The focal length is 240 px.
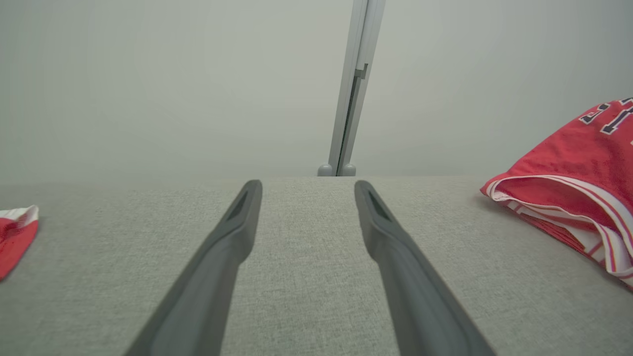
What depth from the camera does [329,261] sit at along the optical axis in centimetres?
20.5

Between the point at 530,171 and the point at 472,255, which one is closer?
the point at 472,255

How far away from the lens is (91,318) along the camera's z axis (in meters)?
0.145

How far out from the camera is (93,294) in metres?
0.158

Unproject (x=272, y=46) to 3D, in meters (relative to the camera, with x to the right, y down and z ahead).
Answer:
(-0.089, -0.258, 0.494)

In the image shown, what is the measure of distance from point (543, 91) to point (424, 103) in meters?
0.378

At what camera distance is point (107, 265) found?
0.181 metres

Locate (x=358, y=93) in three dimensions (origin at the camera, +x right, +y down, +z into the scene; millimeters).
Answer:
(105, -189, 583)

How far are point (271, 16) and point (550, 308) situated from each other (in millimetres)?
573

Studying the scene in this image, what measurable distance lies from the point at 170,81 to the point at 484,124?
815 mm

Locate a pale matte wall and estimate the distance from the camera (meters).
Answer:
[149, 74], 0.477 meters

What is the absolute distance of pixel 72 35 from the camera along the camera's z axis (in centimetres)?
42.0

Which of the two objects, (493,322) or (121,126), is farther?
(121,126)

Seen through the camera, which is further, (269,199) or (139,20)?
(139,20)

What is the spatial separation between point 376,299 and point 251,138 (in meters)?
0.483

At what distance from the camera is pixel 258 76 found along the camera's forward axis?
51.7 cm

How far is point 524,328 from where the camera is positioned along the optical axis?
6.53 inches

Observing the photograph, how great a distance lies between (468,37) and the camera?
1.825 feet
